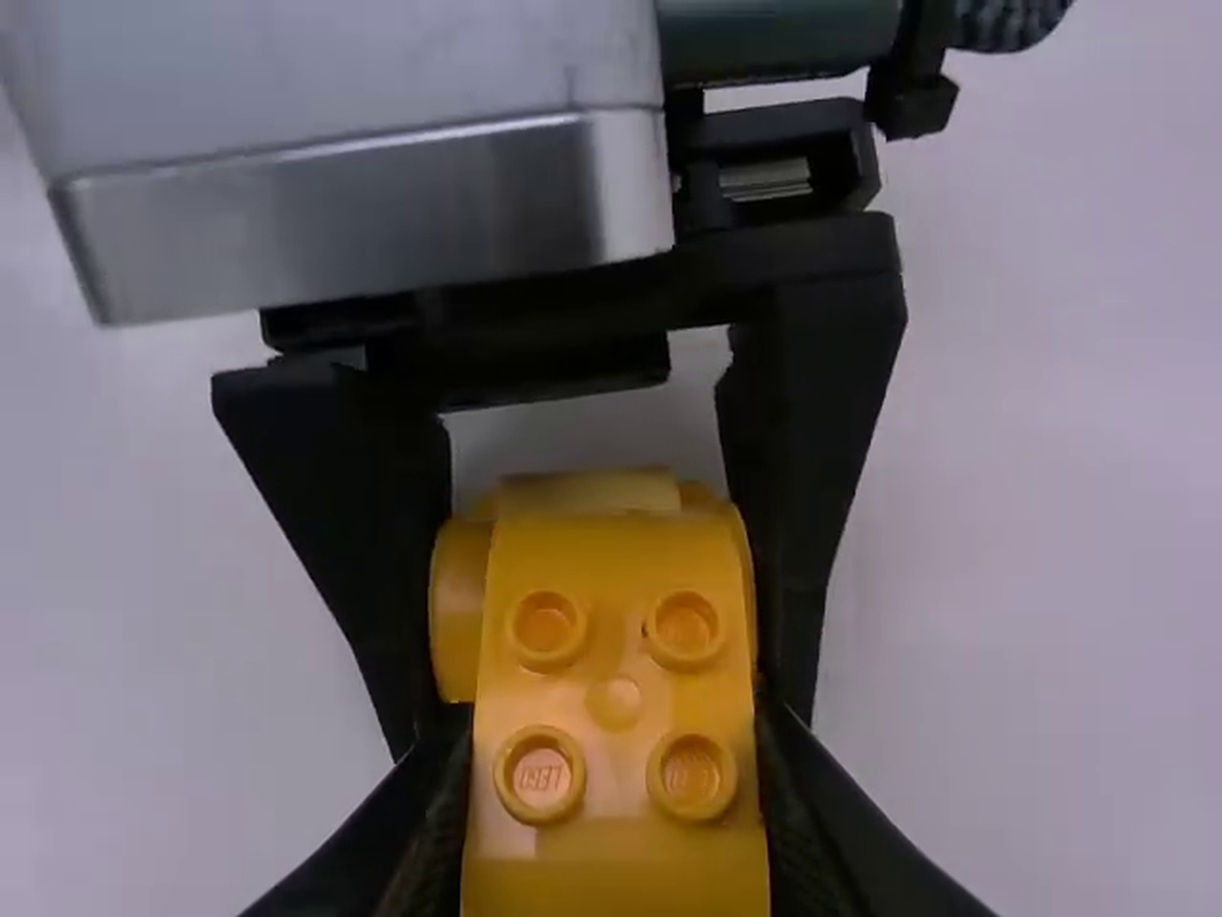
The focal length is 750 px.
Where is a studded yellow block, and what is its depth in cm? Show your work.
Pixel: (613, 772)
Opposite edges: (474, 694), (751, 694)
Size in pixels = 751 - 474 = 277 px
Actual size ≈ 3.2 cm
Distance from the camera = focal length × actual size / size in pixels = 750 × 3.2 / 277 = 8.7 cm
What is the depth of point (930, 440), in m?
0.180
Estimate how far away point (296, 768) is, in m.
0.141
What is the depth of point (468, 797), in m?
0.083
